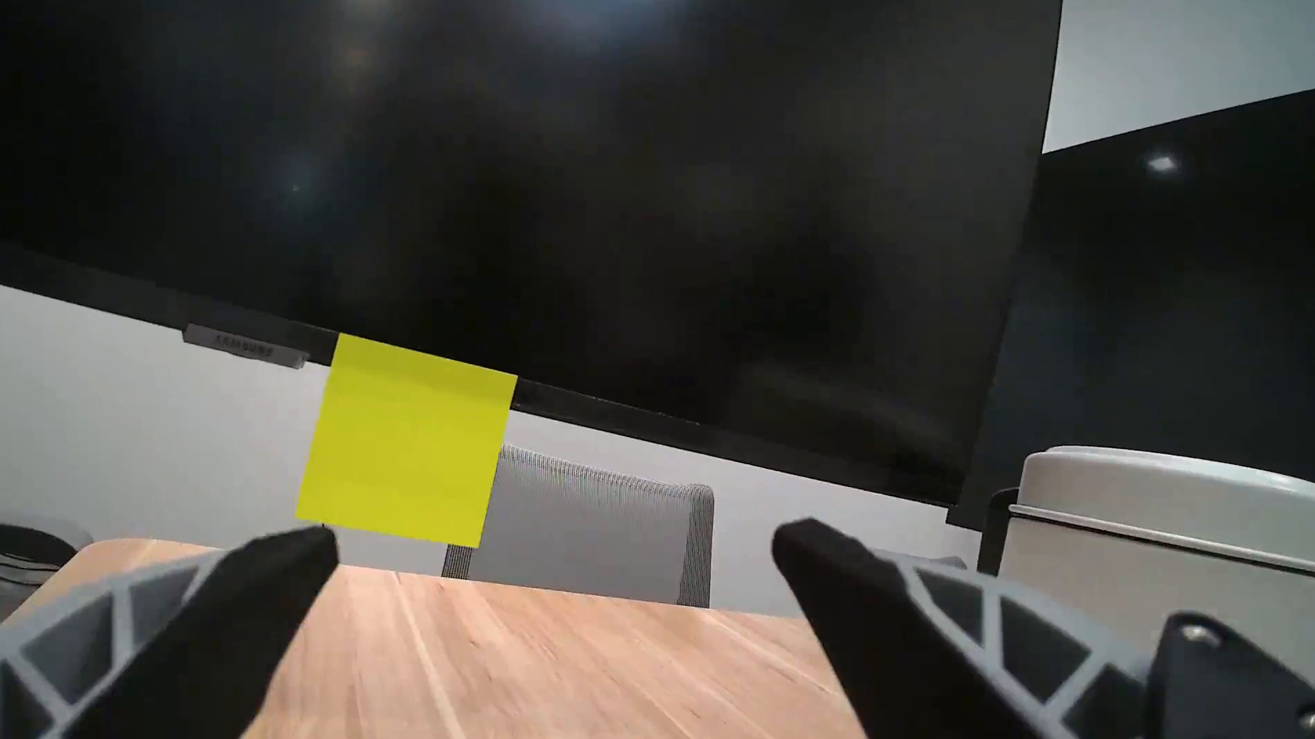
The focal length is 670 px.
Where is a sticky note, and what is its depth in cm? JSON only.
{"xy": [401, 462], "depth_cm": 27.5}
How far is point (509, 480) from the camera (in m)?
1.065
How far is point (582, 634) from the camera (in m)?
0.731
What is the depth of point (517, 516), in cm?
105.5
